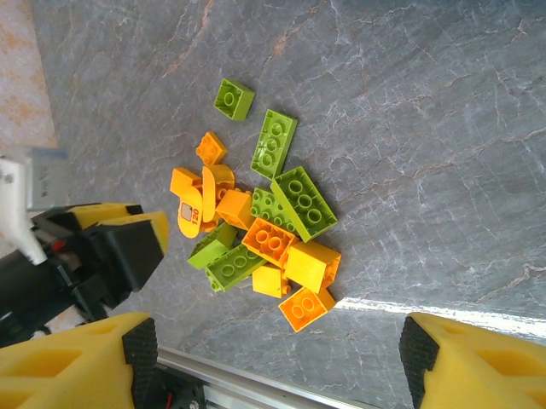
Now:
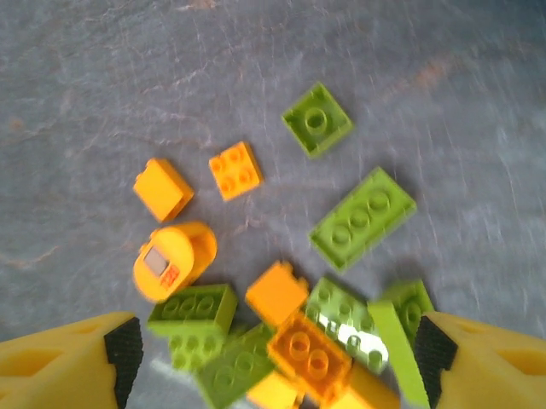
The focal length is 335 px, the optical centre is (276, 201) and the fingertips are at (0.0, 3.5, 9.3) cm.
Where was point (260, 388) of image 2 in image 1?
[257, 276]
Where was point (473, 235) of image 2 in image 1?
[335, 124]
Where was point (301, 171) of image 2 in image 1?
[242, 134]
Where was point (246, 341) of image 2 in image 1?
[240, 247]
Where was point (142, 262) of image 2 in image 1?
[181, 218]
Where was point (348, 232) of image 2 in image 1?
[269, 155]
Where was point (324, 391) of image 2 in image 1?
[279, 258]
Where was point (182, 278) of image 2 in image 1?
[200, 214]
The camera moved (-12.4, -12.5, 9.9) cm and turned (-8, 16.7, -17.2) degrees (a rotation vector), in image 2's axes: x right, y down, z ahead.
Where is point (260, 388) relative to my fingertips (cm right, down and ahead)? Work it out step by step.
Match in image 1: (257, 276)
Lens distortion: small
Without the rotation = (257, 276) rotated by (8, -16.7, 17.2) degrees = (141, 207)
Shift in y = 207 - 388 = -181 px
Pixels from centre = 207 - 201 = 6 px
Depth = (focal length * move down - pixels from centre * move ahead) / shift = (335 * (-12.5) - 6 * 9.9) / (-181) = (-4187.5 - 59.4) / (-181) = -4246.9 / (-181) = 23.5 cm
Right of the camera: about -1.1 cm
Down from the camera: about 13.3 cm
Offset = (right, down, depth) - fingertips = (-1.1, 13.3, 23.5) - (0.0, 3.5, 9.3) = (-1.1, 9.8, 14.2) cm
Would the fingertips close on that exact spot? no
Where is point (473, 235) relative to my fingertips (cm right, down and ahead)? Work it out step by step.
Match in image 1: (335, 124)
Lens distortion: small
Without the rotation = (335, 124) rotated by (8, -16.7, 17.2) degrees = (266, 82)
Shift in x = 266 - 473 = -207 px
Pixels from centre = 266 - 276 = -10 px
Depth = (focal length * move right - pixels from centre * move ahead) / shift = (335 * (-12.4) - (-10) * 9.9) / (-207) = (-4154 - (-99)) / (-207) = -4055 / (-207) = 19.6 cm
Right of the camera: about 11.7 cm
Down from the camera: about 2.0 cm
Offset = (right, down, depth) - fingertips = (11.7, 2.0, 19.6) - (0.0, 3.5, 9.3) = (11.7, -1.5, 10.3) cm
Would the fingertips close on that exact spot? no
